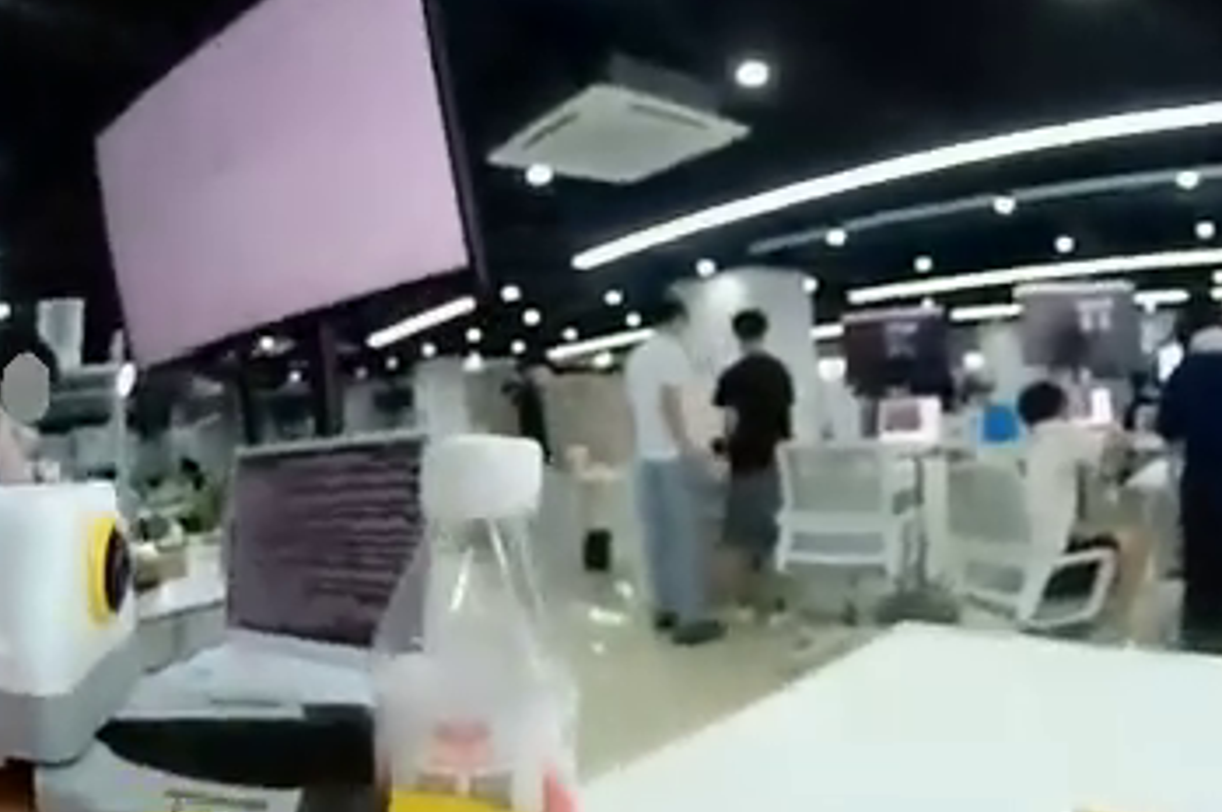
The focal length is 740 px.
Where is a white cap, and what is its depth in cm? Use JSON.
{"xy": [474, 481], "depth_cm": 18.2}
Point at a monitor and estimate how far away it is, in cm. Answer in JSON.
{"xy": [281, 183], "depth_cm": 60.7}
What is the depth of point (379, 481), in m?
0.721
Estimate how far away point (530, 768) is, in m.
0.176
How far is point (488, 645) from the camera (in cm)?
17.8
